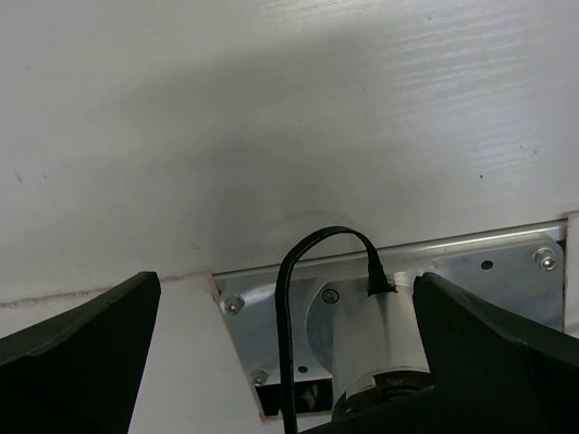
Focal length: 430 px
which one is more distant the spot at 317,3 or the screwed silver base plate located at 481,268 The screwed silver base plate located at 481,268
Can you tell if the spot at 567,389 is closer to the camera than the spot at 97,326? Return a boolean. True
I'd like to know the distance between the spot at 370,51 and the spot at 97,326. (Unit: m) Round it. Approx. 0.17 metres
